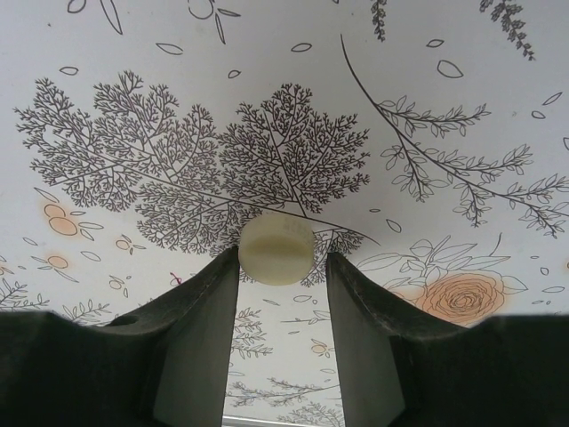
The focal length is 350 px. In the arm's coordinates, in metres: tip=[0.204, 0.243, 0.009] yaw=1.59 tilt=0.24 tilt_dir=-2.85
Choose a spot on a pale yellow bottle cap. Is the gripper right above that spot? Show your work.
Pale yellow bottle cap: pixel (277, 240)
Spot straight below the gripper: (282, 257)
Offset right in the image: about -0.001 m
Offset up in the image: about 0.018 m
Image right, in the arm's axes = (cos(yaw), sin(yaw)) = (cos(1.59), sin(1.59)) = (-0.019, 1.000)
Image up, in the arm's axes = (-sin(yaw), cos(yaw)) = (-1.000, -0.019)
Move = offset right * image right + offset up * image up = -0.001 * (-0.019, 1.000) + 0.018 * (-1.000, -0.019) = (-0.018, -0.001) m
New position = tip + move = (0.204, 0.243) + (-0.018, -0.001) = (0.186, 0.242) m
Distance to move = sqrt((-0.018)^2 + (-0.001)^2) = 0.018 m
Lined up (within 0.02 m)? 0.018 < 0.02, so yes
